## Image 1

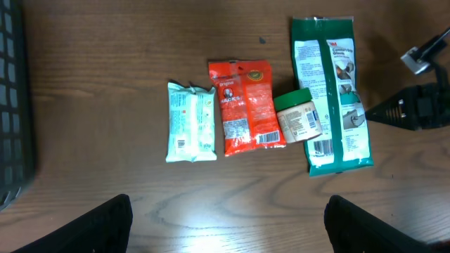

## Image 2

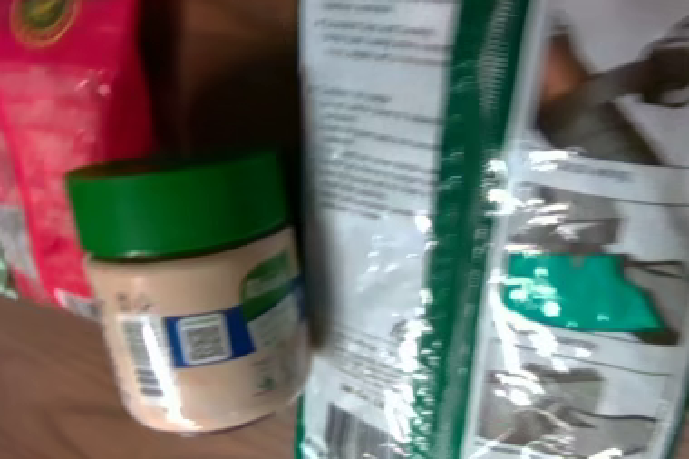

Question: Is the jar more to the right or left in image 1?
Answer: Right

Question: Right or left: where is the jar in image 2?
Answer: Left

